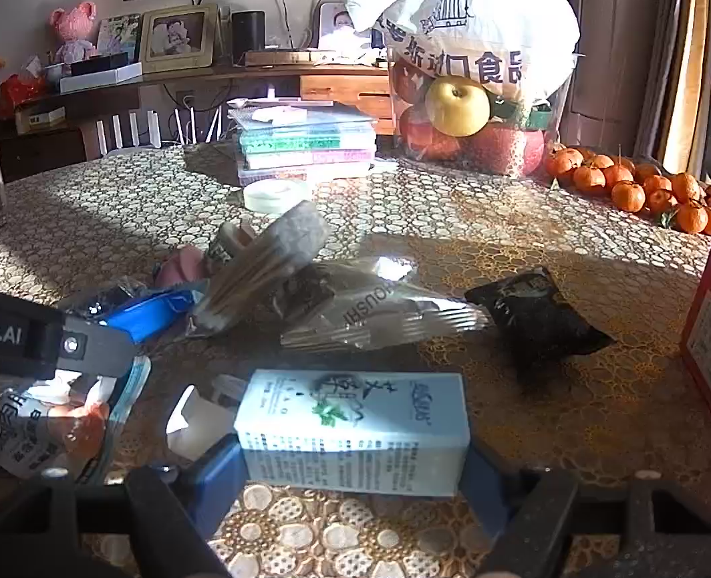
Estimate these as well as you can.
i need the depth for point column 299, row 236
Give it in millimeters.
225 millimeters
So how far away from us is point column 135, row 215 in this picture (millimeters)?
419 millimeters
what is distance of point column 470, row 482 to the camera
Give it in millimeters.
119 millimeters
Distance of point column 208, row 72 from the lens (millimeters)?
1623 millimeters
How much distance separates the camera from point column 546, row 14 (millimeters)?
418 millimeters
